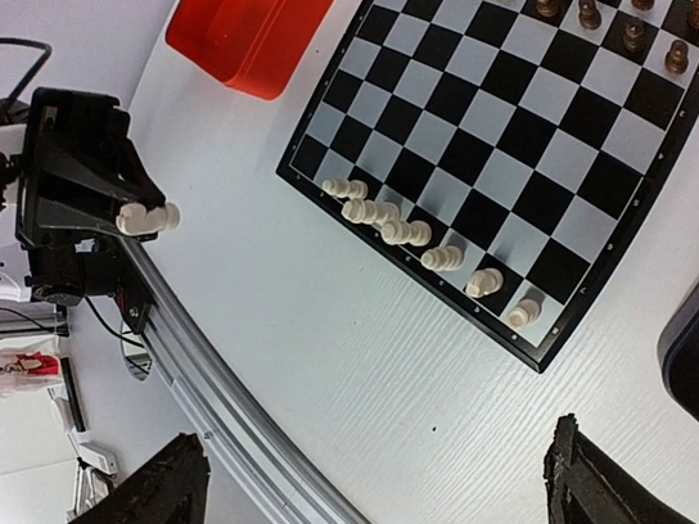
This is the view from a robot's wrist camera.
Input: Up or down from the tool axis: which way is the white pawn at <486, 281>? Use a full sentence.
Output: For pointing at the white pawn at <486, 281>, the required vertical shift in gripper coordinates is down.
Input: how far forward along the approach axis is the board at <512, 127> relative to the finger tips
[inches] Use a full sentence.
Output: Projected onto the approach axis, the distance from the fingertips to the board at <512, 127> comes to 8.7 in.
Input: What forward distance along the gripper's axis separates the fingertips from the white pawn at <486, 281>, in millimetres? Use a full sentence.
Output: The forward distance from the fingertips along the tool axis to the white pawn at <486, 281> is 158 mm.
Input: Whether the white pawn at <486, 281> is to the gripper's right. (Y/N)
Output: Y
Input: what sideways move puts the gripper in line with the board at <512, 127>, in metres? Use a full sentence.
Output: Lining my fingers up with the board at <512, 127> takes a sideways move of 0.094 m to the right.
